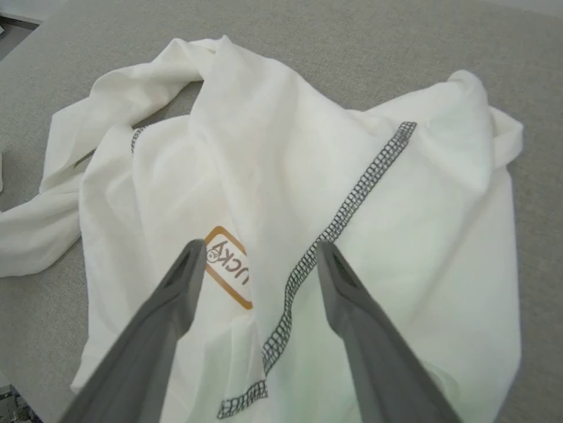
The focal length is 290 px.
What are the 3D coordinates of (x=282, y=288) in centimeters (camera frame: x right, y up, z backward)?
(0.0, -3.4, -12.8)

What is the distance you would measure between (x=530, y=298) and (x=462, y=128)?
0.09 meters

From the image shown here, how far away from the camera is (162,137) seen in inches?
6.43

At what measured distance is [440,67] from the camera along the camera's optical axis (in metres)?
0.21

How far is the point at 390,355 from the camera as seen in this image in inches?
2.67

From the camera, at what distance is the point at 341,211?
0.15 m

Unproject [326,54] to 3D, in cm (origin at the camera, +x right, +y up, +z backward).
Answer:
(3.5, 12.1, -22.5)

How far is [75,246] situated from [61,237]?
0.01m

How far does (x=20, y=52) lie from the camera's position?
0.30 meters

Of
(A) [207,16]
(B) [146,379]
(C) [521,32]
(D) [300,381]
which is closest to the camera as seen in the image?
(B) [146,379]

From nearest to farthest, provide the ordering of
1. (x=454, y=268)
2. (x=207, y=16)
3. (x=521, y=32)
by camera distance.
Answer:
(x=454, y=268) < (x=521, y=32) < (x=207, y=16)

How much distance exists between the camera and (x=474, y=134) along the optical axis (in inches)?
5.90

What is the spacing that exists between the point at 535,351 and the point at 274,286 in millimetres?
121

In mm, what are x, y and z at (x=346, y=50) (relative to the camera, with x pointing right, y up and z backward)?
(50, 124, -225)

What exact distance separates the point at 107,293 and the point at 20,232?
8.5cm

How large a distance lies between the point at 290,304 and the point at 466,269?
87 mm

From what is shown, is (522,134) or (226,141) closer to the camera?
(226,141)

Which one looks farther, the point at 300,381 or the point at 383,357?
the point at 300,381

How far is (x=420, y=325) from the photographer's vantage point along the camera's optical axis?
0.14m

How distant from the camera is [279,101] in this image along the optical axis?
0.565 ft

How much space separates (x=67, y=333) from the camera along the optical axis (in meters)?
0.17

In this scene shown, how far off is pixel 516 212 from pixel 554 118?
79 mm

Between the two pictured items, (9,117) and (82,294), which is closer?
(82,294)
